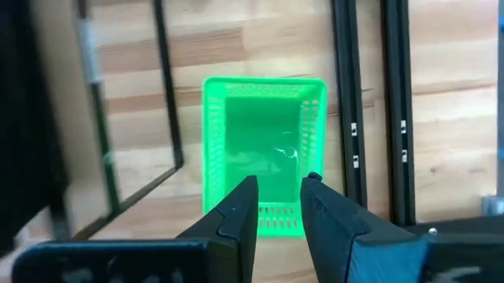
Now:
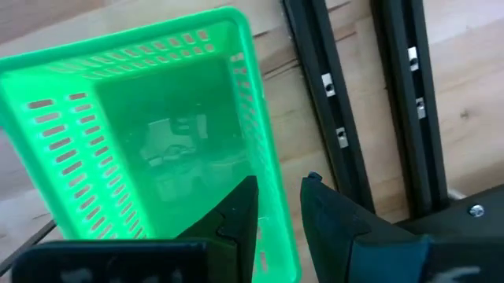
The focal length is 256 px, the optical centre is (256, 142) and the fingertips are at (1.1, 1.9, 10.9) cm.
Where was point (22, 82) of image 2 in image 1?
[214, 87]
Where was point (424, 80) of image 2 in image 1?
[408, 140]
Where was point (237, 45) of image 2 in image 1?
[314, 96]
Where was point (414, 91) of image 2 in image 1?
[402, 145]
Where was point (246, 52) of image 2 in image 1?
[321, 100]
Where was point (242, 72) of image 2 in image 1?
[313, 110]
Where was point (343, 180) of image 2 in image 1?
[351, 190]
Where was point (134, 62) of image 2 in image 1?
[252, 91]
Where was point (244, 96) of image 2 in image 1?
[308, 123]
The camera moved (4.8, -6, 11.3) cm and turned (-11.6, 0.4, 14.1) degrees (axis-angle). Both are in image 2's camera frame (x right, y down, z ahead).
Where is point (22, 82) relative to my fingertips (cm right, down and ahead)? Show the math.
Same point in image 1: (214, 87)
Lens distortion: small
Corrected for the turn = (214, 87) rotated by (11.6, -0.4, -14.1) degrees = (190, 43)
Parallax in x = 190 - 22 = 168 px
Pixels from centre = 190 - 256 = -66 px
Depth = (focal length * move right - pixels from centre * move ahead) / parallax = (256 * 4.8 - (-66) * 11.3) / 168 = (1228.8 - (-745.8)) / 168 = 1974.6 / 168 = 11.8 cm
Right of the camera = (x - centre x) * depth / focal length = (22 - 256) * 11.8 / 256 = -10.8 cm
Down from the camera = (y - centre y) * depth / focal length = (82 - 142) * 11.8 / 256 = -2.8 cm
Offset = (right, down, depth) - fingertips = (-10.8, -2.8, 11.8) - (1.1, 1.9, 10.9) = (-11.9, -4.7, 0.9) cm
Would closing now pinch that exact spot? no
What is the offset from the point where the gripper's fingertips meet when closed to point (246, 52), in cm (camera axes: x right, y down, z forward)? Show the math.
Same point in image 1: (321, 100)
Lens distortion: small
Corrected for the turn = (321, 100) rotated by (11.6, -0.4, -14.1) degrees = (304, 29)
Parallax in x = 304 - 246 = 58 px
Pixels from centre = 304 - 256 = 48 px
Depth = (focal length * move right - pixels from centre * move ahead) / parallax = (256 * 4.8 - 48 * 11.3) / 58 = (1228.8 - 542.4) / 58 = 686.4 / 58 = 11.8 cm
Right of the camera = (x - centre x) * depth / focal length = (246 - 256) * 11.8 / 256 = -0.5 cm
Down from the camera = (y - centre y) * depth / focal length = (52 - 142) * 11.8 / 256 = -4.1 cm
Offset = (right, down, depth) - fingertips = (-0.5, -4.1, 11.8) - (1.1, 1.9, 10.9) = (-1.6, -6.0, 0.9) cm
Would closing now pinch that exact spot? no
